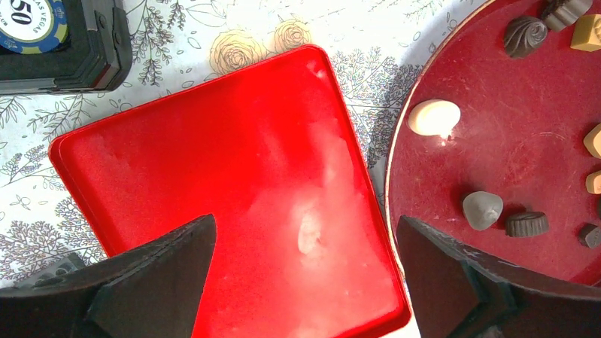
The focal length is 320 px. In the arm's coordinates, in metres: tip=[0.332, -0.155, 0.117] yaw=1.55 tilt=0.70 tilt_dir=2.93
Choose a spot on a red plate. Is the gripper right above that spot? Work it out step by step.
Red plate: pixel (238, 150)
Spot straight below the gripper: (286, 183)
Error right in the image ≈ -0.037 m
Error up in the image ≈ 0.026 m
Image right, in the arm's axes = (cos(yaw), sin(yaw)) = (cos(1.55), sin(1.55)) = (0.021, 1.000)
Image up, in the arm's axes = (-sin(yaw), cos(yaw)) = (-1.000, 0.021)
Move = error right * image right + error up * image up = -0.037 * (0.021, 1.000) + 0.026 * (-1.000, 0.021) = (-0.027, -0.036) m
Target = tip + move = (0.332, -0.155) + (-0.027, -0.036) = (0.305, -0.191) m
Distance to move = sqrt((-0.027)^2 + (-0.036)^2) = 0.045 m
Lined up (within 0.02 m)? 0.045 >= 0.02, so no
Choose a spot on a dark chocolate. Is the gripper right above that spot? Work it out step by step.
Dark chocolate: pixel (526, 33)
Spot straight below the gripper: (286, 183)
Error right in the image ≈ 0.174 m
Error up in the image ≈ 0.113 m
Image right, in the arm's axes = (cos(yaw), sin(yaw)) = (cos(1.55), sin(1.55)) = (0.021, 1.000)
Image up, in the arm's axes = (-sin(yaw), cos(yaw)) = (-1.000, 0.021)
Move = error right * image right + error up * image up = 0.174 * (0.021, 1.000) + 0.113 * (-1.000, 0.021) = (-0.109, 0.176) m
Target = tip + move = (0.332, -0.155) + (-0.109, 0.176) = (0.223, 0.021) m
Distance to move = sqrt((-0.109)^2 + 0.176^2) = 0.207 m
Lined up (within 0.02 m)? 0.207 >= 0.02, so no
